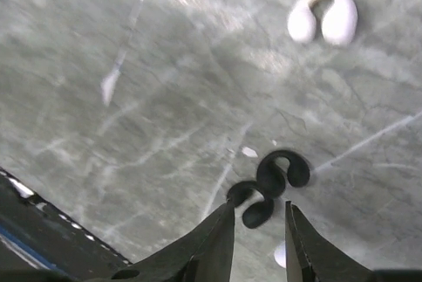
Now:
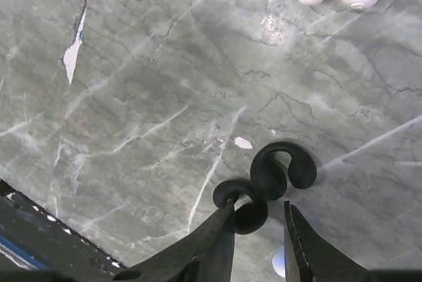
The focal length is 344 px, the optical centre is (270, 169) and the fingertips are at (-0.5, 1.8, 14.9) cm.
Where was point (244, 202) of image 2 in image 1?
[251, 203]
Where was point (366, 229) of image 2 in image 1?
[353, 223]
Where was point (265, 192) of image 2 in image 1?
[268, 192]
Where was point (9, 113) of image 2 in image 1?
[49, 132]
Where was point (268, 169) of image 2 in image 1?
[270, 173]
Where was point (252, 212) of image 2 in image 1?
[256, 212]
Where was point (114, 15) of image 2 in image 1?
[148, 51]
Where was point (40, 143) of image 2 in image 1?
[74, 157]
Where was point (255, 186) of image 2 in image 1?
[260, 187]
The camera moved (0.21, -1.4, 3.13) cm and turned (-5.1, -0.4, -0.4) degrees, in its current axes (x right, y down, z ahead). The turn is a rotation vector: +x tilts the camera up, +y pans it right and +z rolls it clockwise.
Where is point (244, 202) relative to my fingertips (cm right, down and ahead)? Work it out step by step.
Same point in image 1: (251, 203)
Lens distortion: small
With the camera's turn undone = (251, 203) rotated by (5.1, 0.4, 0.4) degrees = (253, 172)
Parallax in y = 172 − 202 = -30 px
Pixels from centre = 172 − 169 = 3 px
Depth = (focal length × move down − pixels from centre × move ahead) / parallax = (344 × (-1.4) − 3 × 3.13) / (-30) = (-481.6 − 9.39) / (-30) = -490.99 / (-30) = 16.4 cm
Right of the camera = (x − centre x) × depth / focal length = (244 − 270) × 16.4 / 344 = -1.2 cm
Down from the camera = (y − centre y) × depth / focal length = (202 − 169) × 16.4 / 344 = 1.6 cm
Offset = (right, down, depth) − fingertips = (-1.2, 1.6, 16.4) − (-0.5, 1.8, 14.9) = (-0.7, -0.2, 1.5) cm
Would the fingertips close on that exact spot? maybe
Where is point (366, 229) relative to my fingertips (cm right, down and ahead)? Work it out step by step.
Same point in image 1: (353, 223)
Lens distortion: small
With the camera's turn undone = (353, 223) rotated by (5.1, 0.4, 0.4) degrees = (354, 193)
Parallax in y = 193 − 229 = -36 px
Pixels from centre = 193 − 169 = 24 px
Depth = (focal length × move down − pixels from centre × move ahead) / parallax = (344 × (-1.4) − 24 × 3.13) / (-36) = (-481.6 − 75.12) / (-36) = -556.72 / (-36) = 15.5 cm
Right of the camera = (x − centre x) × depth / focal length = (366 − 270) × 15.5 / 344 = 4.3 cm
Down from the camera = (y − centre y) × depth / focal length = (229 − 169) × 15.5 / 344 = 2.7 cm
Offset = (right, down, depth) − fingertips = (4.3, 2.7, 15.5) − (-0.5, 1.8, 14.9) = (4.8, 0.9, 0.6) cm
Would the fingertips close on that exact spot? maybe
